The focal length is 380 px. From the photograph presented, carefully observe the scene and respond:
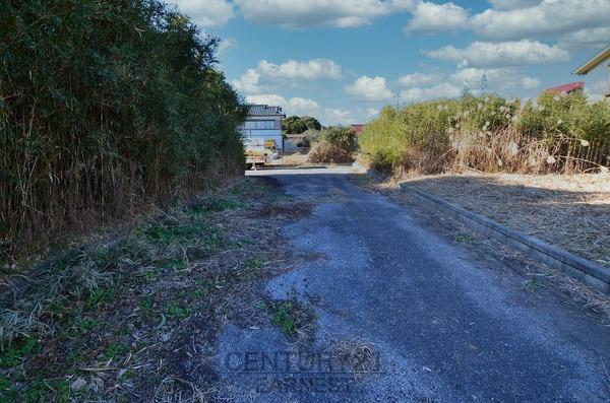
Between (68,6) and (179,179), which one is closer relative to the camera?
(68,6)

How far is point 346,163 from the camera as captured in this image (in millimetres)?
21609

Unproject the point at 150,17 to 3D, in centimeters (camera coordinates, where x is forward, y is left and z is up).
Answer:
(437, 179, 214)

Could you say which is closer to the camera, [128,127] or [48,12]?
[48,12]

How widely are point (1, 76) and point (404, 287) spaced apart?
3034 mm

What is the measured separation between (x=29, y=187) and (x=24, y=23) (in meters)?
1.19

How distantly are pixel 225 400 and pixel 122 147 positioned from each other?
3.23 metres

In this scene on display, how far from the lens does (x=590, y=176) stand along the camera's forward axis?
807 centimetres

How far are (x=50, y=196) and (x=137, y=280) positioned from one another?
112 cm

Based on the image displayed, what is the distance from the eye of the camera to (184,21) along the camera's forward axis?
6250 mm

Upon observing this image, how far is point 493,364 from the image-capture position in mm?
1952

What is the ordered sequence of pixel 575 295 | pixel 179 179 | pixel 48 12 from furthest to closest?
pixel 179 179 > pixel 575 295 > pixel 48 12

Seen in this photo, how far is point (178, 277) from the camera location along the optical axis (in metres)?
2.92

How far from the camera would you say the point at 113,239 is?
3.43m

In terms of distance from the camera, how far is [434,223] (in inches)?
201

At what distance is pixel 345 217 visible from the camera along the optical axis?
5.39 m

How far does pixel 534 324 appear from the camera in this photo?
2.36 m

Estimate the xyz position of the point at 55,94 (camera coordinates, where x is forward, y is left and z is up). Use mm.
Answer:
(2607, 1734, 741)

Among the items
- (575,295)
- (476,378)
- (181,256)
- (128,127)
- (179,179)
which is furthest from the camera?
(179,179)

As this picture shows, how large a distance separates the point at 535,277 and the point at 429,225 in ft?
6.17

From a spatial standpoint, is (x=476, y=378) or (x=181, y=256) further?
(x=181, y=256)

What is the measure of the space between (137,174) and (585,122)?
9.19 meters

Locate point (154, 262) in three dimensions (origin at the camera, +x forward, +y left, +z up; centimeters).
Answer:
(312, 126, -51)
